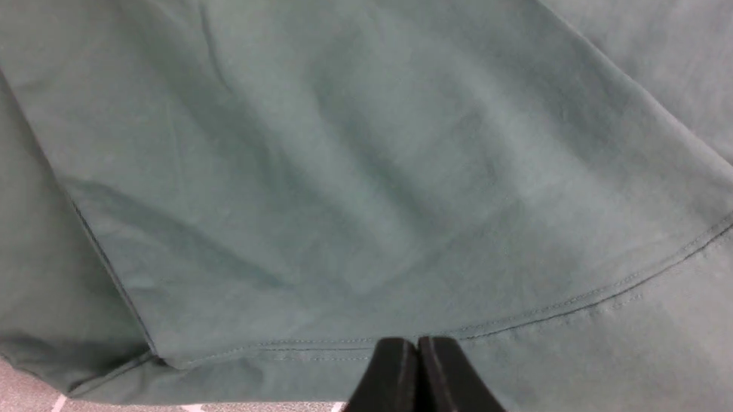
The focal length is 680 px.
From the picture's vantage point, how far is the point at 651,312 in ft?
0.834

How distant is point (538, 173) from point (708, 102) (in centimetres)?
7.5

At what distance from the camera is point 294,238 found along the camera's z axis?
266 mm

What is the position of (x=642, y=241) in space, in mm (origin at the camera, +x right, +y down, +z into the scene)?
(106, 14, 259)

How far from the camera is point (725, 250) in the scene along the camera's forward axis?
0.258m

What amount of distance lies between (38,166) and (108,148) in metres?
0.031

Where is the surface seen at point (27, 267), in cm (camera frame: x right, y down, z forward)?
(-13.3, 2.4, 27.6)

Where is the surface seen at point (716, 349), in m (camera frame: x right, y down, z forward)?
(0.131, 0.054, 0.252)

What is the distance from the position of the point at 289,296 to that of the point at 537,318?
0.311 ft

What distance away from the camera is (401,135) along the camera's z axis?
26.8 cm

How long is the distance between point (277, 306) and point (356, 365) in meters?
0.038

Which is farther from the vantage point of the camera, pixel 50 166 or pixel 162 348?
pixel 50 166

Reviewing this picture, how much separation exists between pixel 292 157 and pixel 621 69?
13.6cm

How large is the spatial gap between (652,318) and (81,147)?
0.753 feet

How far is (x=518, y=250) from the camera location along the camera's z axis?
0.852ft

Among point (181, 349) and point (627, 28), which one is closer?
point (181, 349)

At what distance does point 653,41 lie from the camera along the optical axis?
27.3 centimetres

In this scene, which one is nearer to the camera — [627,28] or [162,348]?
[162,348]

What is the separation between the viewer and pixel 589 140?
0.266m

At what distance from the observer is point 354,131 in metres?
0.269

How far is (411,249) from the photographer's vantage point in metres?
0.263
